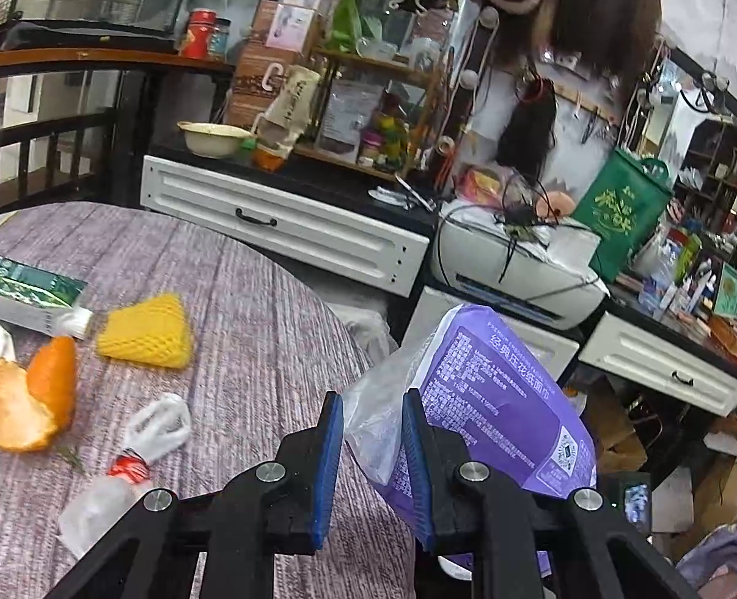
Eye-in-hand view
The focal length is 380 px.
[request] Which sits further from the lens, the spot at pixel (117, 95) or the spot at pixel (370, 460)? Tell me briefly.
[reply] The spot at pixel (117, 95) is the farther one.
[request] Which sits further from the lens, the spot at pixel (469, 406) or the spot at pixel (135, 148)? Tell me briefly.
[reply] The spot at pixel (135, 148) is the farther one.
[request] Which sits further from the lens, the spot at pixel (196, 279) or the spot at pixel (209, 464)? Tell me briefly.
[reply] The spot at pixel (196, 279) is the farther one.
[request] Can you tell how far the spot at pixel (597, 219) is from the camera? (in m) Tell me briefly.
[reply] Looks like 0.816 metres.
